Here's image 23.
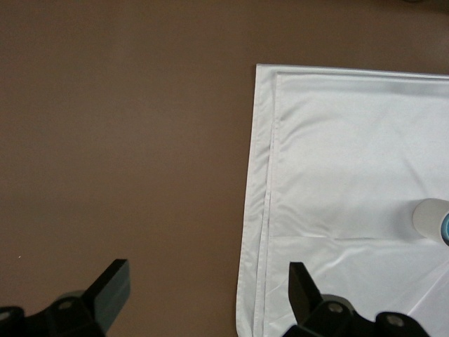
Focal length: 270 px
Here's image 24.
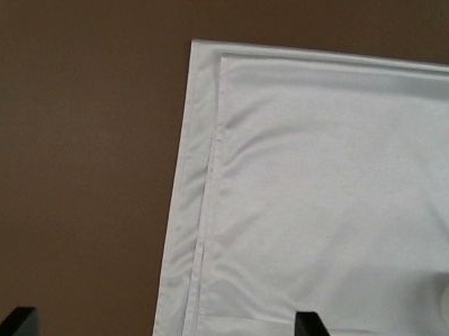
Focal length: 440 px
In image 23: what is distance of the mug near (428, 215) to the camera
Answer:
Around 55.1 cm.
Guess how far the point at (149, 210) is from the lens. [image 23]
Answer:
Somewhere near 61.2 cm.
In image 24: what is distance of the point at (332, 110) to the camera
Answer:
About 59.1 cm.
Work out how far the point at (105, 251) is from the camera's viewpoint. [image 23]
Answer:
Around 62.2 cm.
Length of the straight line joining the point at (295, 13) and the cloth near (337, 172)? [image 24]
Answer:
Straight line: 22.3 cm.
